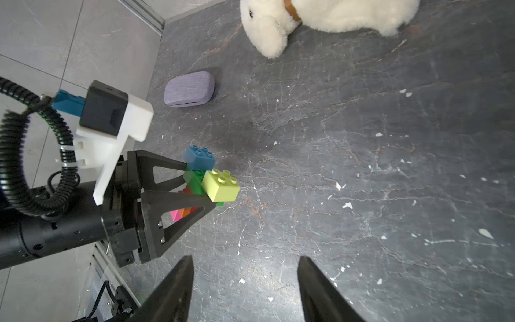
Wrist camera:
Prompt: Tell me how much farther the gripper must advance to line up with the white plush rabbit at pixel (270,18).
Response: 25.8 cm

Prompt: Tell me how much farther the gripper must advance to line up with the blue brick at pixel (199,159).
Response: 14.8 cm

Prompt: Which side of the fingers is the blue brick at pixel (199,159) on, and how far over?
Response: 6.5 cm to the left

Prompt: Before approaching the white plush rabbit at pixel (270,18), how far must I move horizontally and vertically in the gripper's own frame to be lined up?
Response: 3.1 cm to the right and 14.5 cm up

